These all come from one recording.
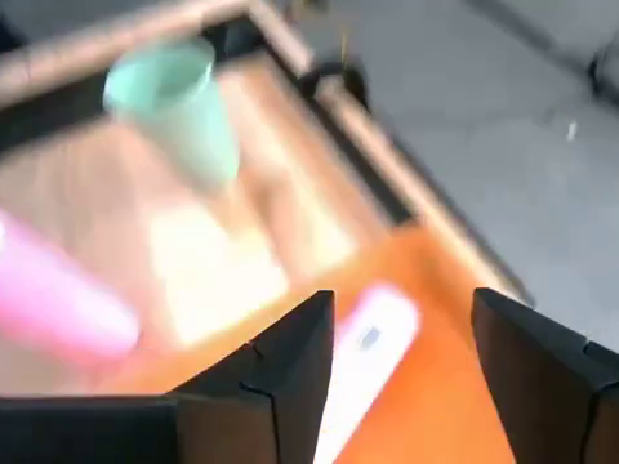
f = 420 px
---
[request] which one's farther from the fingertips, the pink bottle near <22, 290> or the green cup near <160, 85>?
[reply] green cup
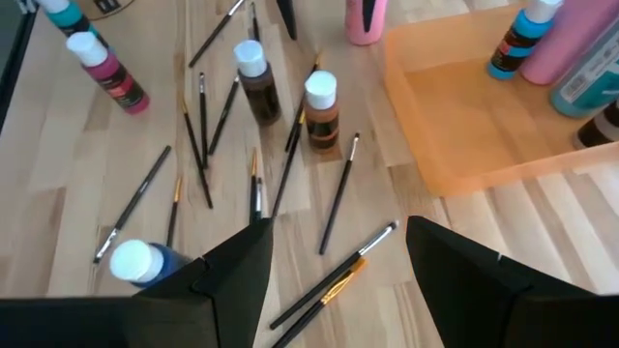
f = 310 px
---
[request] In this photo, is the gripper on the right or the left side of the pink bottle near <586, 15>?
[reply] left
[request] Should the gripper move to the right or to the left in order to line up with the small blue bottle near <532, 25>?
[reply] right
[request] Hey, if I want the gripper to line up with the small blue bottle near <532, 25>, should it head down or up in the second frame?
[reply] up
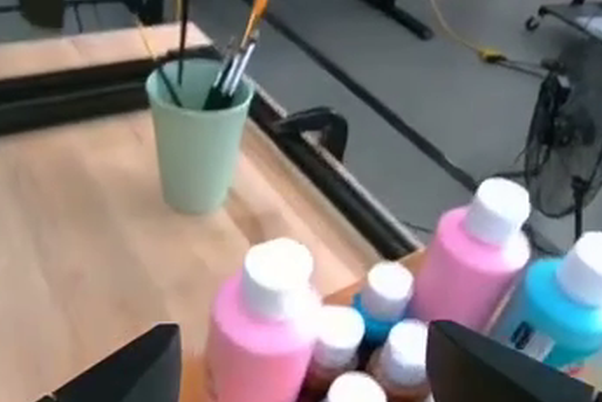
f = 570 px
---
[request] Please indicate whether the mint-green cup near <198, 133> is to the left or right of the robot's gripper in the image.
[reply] left
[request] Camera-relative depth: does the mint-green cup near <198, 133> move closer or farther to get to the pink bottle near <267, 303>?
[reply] closer
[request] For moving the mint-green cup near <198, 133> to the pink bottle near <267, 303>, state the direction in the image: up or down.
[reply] down
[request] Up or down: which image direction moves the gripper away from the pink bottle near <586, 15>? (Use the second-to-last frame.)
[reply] down
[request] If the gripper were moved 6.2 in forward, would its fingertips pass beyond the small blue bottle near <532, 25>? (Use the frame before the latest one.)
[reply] No
